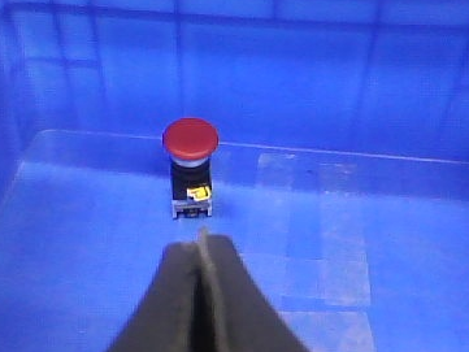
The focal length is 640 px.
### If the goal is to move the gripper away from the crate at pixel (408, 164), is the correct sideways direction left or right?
left

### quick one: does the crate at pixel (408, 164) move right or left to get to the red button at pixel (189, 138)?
left

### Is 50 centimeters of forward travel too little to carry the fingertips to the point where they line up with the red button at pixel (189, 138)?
No

